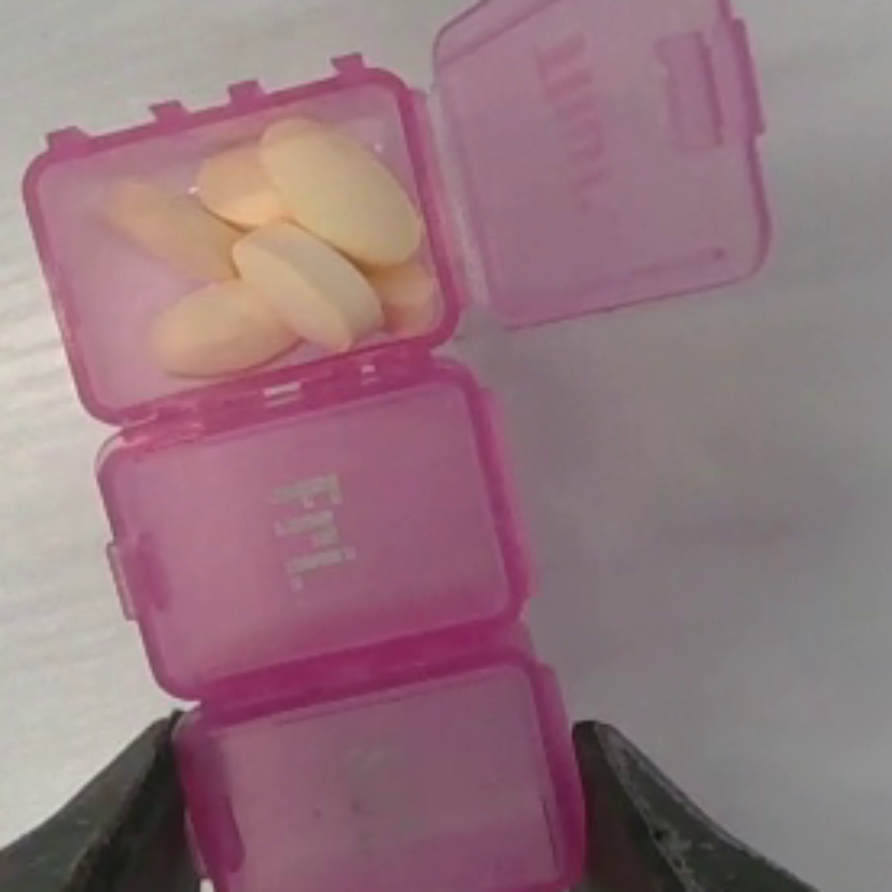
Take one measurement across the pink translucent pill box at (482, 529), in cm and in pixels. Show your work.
Actual size: about 8.2 cm
Opposite edges: (373, 70), (567, 887)
Apparent size = sqrt((567 - 373)^2 + (887 - 70)^2) = 840 px
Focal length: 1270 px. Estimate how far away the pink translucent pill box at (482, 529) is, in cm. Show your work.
Depth = focal length * actual size / apparent size = 1270 * 8.2 / 840 = 12.4 cm
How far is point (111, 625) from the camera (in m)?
0.171
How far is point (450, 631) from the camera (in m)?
0.125
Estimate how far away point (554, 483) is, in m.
0.165
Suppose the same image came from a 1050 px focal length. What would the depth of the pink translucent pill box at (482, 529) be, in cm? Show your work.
Depth = focal length * actual size / apparent size = 1050 * 8.2 / 840 = 10.2 cm
